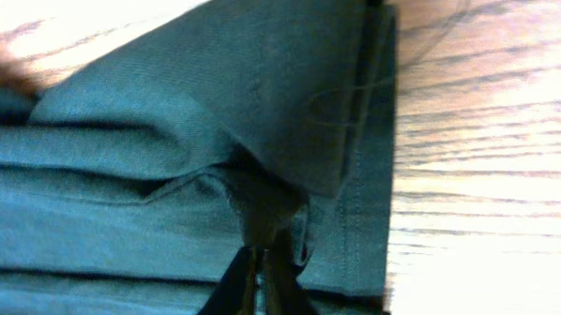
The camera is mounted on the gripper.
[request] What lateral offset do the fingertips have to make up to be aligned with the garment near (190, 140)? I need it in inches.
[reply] 0.9 inches to the left.
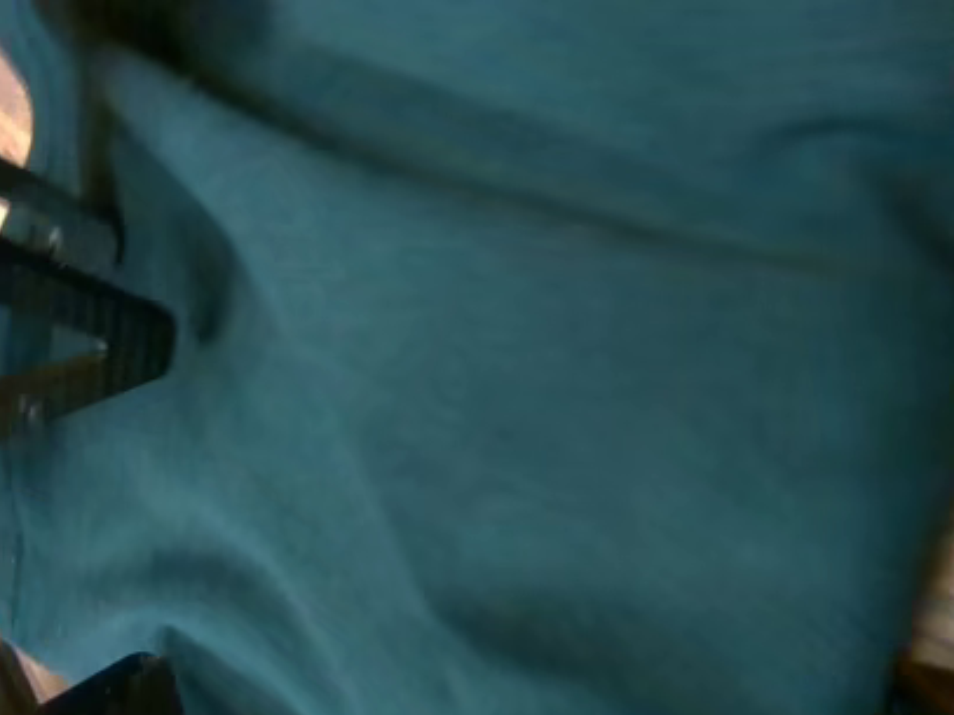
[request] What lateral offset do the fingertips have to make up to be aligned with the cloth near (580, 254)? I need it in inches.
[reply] 0.5 inches to the right.
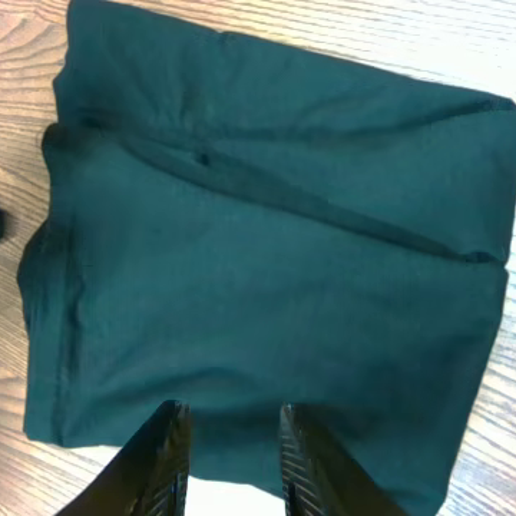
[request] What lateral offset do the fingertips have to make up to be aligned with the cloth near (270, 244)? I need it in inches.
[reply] 0.9 inches to the right.
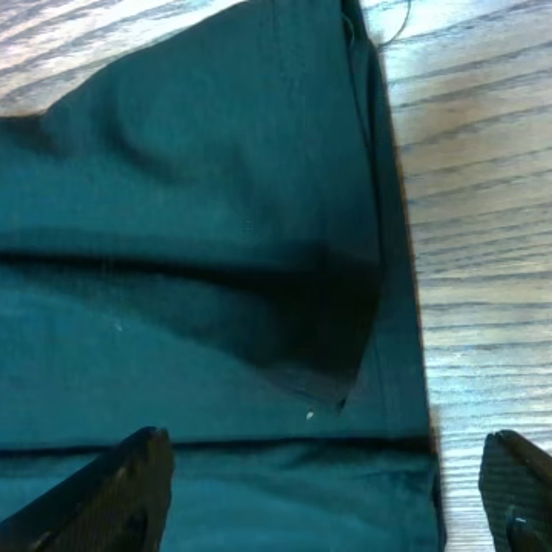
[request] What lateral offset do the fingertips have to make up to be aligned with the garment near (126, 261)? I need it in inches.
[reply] 3.0 inches to the left.
